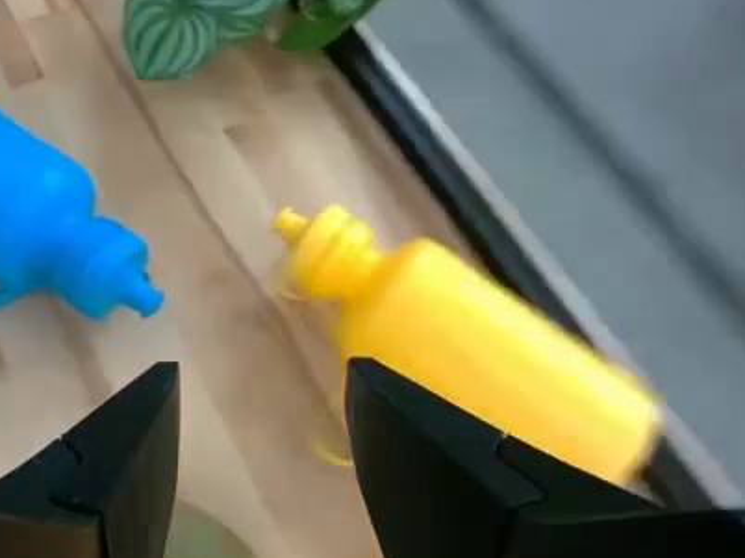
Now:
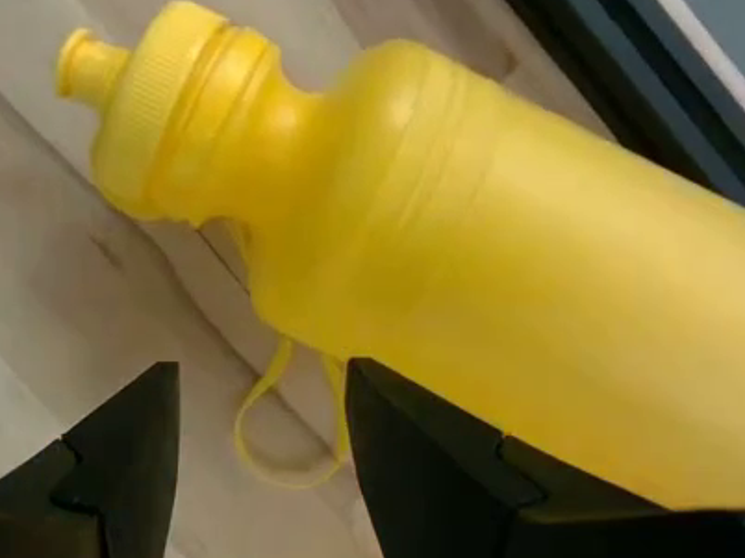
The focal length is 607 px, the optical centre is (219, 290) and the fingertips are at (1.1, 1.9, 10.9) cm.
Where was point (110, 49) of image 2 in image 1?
[296, 222]
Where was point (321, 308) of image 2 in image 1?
[373, 342]
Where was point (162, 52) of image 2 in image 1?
[325, 224]
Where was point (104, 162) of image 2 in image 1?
[284, 266]
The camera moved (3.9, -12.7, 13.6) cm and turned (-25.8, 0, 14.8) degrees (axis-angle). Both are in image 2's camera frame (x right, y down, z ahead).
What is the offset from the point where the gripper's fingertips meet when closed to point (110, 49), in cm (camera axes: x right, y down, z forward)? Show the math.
In image 1: (296, 222)
Lens distortion: small
Corrected for the turn = (296, 222) rotated by (25.8, 0, -14.8) degrees = (246, -111)
Disparity in y = -111 - 49 = -160 px
Pixels from centre = -111 - 290 = -401 px
Depth = (focal length × move down - pixels from centre × move ahead) / disparity = (607 × (-12.7) - (-401) × 13.6) / (-160) = (-7708.9 - (-5453.6)) / (-160) = -2255.3 / (-160) = 14.1 cm
Right of the camera = (x - centre x) × depth / focal length = (110 - 219) × 14.1 / 607 = -2.5 cm
Down from the camera = (y - centre y) × depth / focal length = (49 - 290) × 14.1 / 607 = -5.6 cm
Offset = (right, down, depth) - fingertips = (-2.5, -5.6, 14.1) - (1.1, 1.9, 10.9) = (-3.6, -7.5, 3.2) cm
If I closed now, would that point be between the fingertips? no
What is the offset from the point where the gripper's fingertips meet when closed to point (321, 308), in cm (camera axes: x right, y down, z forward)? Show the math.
In image 1: (373, 342)
Lens distortion: small
Corrected for the turn = (373, 342) rotated by (25.8, 0, -14.8) degrees = (357, 15)
Disparity in y = 15 - 308 = -293 px
Pixels from centre = 15 - 290 = -275 px
Depth = (focal length × move down - pixels from centre × move ahead) / disparity = (607 × (-12.7) - (-275) × 13.6) / (-293) = (-7708.9 - (-3740)) / (-293) = -3968.9 / (-293) = 13.5 cm
Right of the camera = (x - centre x) × depth / focal length = (321 - 219) × 13.5 / 607 = 2.3 cm
Down from the camera = (y - centre y) × depth / focal length = (308 - 290) × 13.5 / 607 = 0.4 cm
Offset = (right, down, depth) - fingertips = (2.3, 0.4, 13.5) - (1.1, 1.9, 10.9) = (1.2, -1.5, 2.6) cm
If I closed now, would that point be between the fingertips? no
